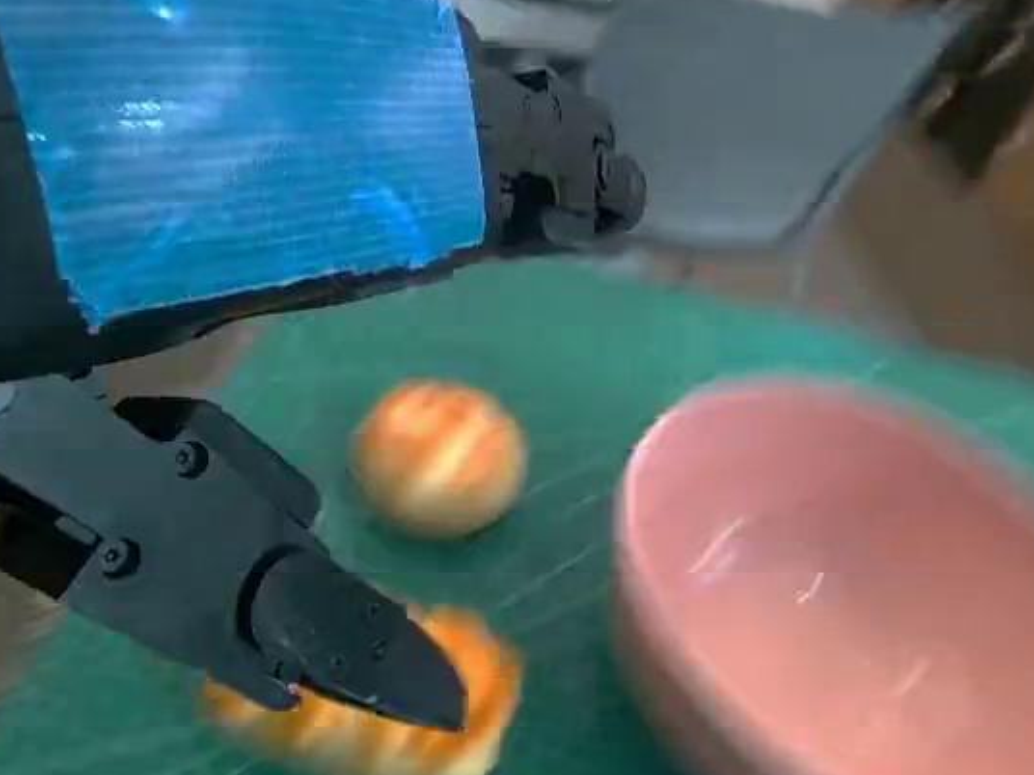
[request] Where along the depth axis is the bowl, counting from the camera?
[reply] About 34.0 centimetres.
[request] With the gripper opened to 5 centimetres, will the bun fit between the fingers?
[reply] No.
